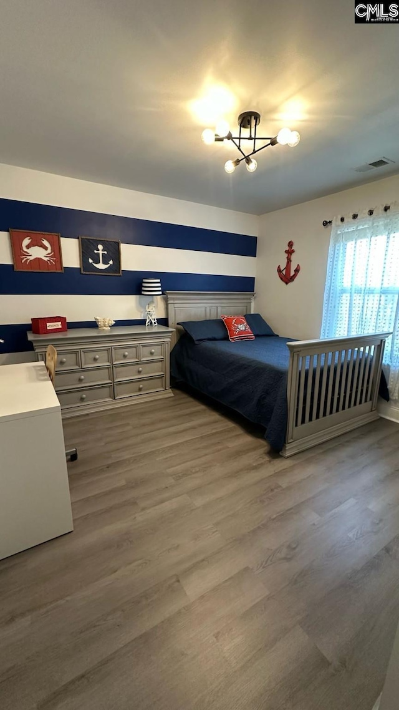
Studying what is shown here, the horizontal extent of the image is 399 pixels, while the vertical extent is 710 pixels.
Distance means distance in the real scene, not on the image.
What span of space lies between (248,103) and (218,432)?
2425 millimetres

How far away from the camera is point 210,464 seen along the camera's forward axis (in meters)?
2.14

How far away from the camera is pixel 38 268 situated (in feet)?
9.60

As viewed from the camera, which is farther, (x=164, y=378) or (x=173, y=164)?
(x=164, y=378)

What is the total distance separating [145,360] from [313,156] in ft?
8.21

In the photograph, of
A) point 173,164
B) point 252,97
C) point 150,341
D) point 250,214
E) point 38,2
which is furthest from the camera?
point 250,214

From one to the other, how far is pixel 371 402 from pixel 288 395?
1.31 meters

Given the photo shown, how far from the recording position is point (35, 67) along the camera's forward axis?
1467 millimetres

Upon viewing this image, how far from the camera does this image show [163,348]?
3393 millimetres

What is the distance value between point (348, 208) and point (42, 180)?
3203 mm

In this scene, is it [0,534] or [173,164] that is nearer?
[0,534]

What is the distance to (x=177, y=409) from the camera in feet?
10.2

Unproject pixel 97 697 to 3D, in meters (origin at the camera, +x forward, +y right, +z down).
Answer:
(0.91, -0.33, 1.10)

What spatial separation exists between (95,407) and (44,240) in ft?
5.87

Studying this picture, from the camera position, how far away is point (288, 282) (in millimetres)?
3912

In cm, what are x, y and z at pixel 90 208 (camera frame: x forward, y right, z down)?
(309, -119, -159)

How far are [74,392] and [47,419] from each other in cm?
162

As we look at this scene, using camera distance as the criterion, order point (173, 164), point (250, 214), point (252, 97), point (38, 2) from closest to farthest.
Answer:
point (38, 2)
point (252, 97)
point (173, 164)
point (250, 214)

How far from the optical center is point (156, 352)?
11.0 feet

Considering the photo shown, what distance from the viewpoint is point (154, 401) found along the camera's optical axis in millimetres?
3346

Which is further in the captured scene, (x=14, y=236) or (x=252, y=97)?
(x=14, y=236)

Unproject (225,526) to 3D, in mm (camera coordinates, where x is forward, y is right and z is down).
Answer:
(1582, 144, 955)

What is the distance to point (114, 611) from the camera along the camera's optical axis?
116cm
